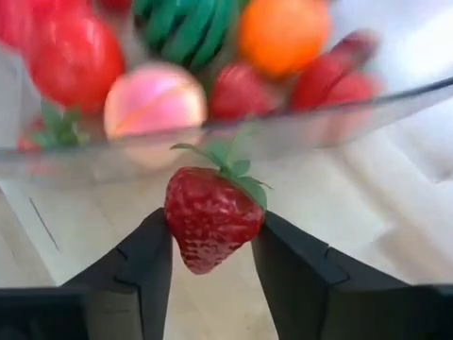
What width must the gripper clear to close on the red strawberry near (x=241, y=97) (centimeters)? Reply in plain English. The width across the red strawberry near (x=241, y=97) works out to 3.0 cm.
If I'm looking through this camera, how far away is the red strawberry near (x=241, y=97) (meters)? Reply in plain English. Relative to the camera, the red strawberry near (x=241, y=97) sits at a depth of 0.166 m.
